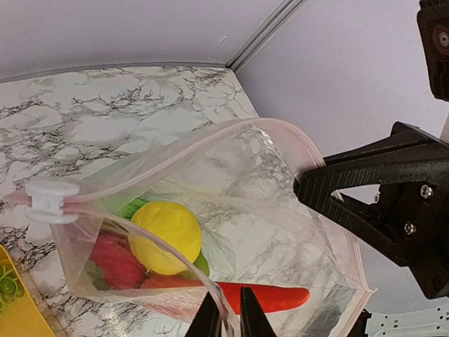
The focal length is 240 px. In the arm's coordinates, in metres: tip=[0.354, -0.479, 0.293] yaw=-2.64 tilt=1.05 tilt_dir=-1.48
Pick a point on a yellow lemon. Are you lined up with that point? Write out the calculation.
Yellow lemon: pixel (167, 219)
Where the gripper would land if lowered straight down: (122, 286)
Offset right in the picture ≈ 0.010 m
Offset up in the picture ≈ 0.069 m
Picture right, in the arm's axes = (cos(yaw), sin(yaw)) = (cos(-2.64), sin(-2.64)) = (-0.877, -0.481)
Picture up, in the arm's axes = (-sin(yaw), cos(yaw)) = (0.481, -0.877)
Move = offset right × picture right + offset up × picture up = 0.010 × (-0.877, -0.481) + 0.069 × (0.481, -0.877) = (0.024, -0.065) m
Goal = tip + move = (0.354, -0.479) + (0.024, -0.065) = (0.378, -0.544) m
Distance to move = √(0.024² + (-0.065)²) = 0.069 m
Lined up (within 0.02 m)? 0.069 ≥ 0.02, so no
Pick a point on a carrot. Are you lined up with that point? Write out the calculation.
Carrot: pixel (275, 298)
Where the gripper would land if lowered straight down: (122, 286)
Offset right in the picture ≈ 0.089 m
Offset up in the picture ≈ -0.007 m
Picture right, in the arm's axes = (cos(yaw), sin(yaw)) = (cos(-2.64), sin(-2.64)) = (-0.877, -0.481)
Picture up, in the arm's axes = (-sin(yaw), cos(yaw)) = (0.481, -0.877)
Move = offset right × picture right + offset up × picture up = 0.089 × (-0.877, -0.481) + (-0.007) × (0.481, -0.877) = (-0.081, -0.037) m
Goal = tip + move = (0.354, -0.479) + (-0.081, -0.037) = (0.273, -0.516) m
Distance to move = √((-0.081)² + (-0.037)²) = 0.089 m
Lined up (within 0.02 m)? 0.089 ≥ 0.02, so no
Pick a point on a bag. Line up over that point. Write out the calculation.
Bag: pixel (226, 175)
Where the gripper would land if lowered straight down: (122, 286)
Offset right in the picture ≈ 0.186 m
Offset up in the picture ≈ 0.237 m
Picture right, in the arm's axes = (cos(yaw), sin(yaw)) = (cos(-2.64), sin(-2.64)) = (-0.877, -0.481)
Picture up, in the arm's axes = (-sin(yaw), cos(yaw)) = (0.481, -0.877)
Move = offset right × picture right + offset up × picture up = 0.186 × (-0.877, -0.481) + 0.237 × (0.481, -0.877) = (-0.049, -0.297) m
Goal = tip + move = (0.354, -0.479) + (-0.049, -0.297) = (0.305, -0.776) m
Distance to move = √((-0.049)² + (-0.297)²) = 0.301 m
Lined up to begin with (within 0.02 m)? 0.301 ≥ 0.02, so no
